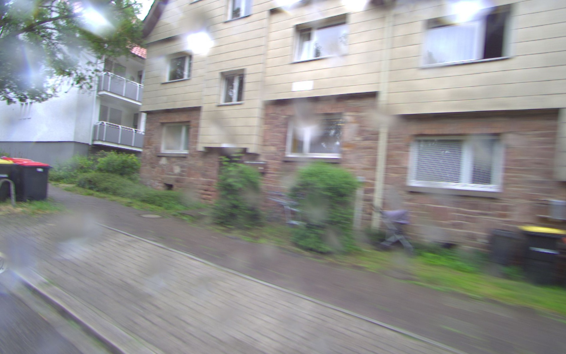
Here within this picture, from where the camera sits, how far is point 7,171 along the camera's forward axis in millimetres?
7114

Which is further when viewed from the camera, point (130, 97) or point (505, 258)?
point (130, 97)

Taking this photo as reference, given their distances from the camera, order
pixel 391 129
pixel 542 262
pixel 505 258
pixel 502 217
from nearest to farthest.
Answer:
pixel 542 262, pixel 505 258, pixel 502 217, pixel 391 129

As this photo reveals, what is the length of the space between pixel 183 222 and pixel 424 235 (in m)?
6.06

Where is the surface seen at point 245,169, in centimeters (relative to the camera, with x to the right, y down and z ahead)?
(-102, -39, 767)

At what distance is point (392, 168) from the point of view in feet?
23.6

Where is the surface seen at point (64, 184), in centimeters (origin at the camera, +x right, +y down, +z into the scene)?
(-944, 0, 1250)

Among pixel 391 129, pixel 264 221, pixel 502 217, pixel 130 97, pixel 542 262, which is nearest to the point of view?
pixel 542 262

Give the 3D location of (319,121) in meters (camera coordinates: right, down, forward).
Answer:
(1.03, -1.83, 8.68)

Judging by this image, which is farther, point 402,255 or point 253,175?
point 253,175

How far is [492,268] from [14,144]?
87.1 feet

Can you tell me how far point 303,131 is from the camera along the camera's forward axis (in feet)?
29.7

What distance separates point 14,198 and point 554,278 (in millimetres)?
11265

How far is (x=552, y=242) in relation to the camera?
5.12 m

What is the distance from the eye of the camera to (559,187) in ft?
18.5

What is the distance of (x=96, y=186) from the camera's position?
11413 mm

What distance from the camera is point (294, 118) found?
29.3ft

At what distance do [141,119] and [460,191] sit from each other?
18.2 meters

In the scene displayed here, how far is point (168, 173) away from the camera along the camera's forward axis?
450 inches

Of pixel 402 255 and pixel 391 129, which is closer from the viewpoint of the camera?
pixel 402 255

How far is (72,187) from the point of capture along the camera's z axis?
1188 cm

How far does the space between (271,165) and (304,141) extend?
1.21m

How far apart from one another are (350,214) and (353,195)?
1.25 feet
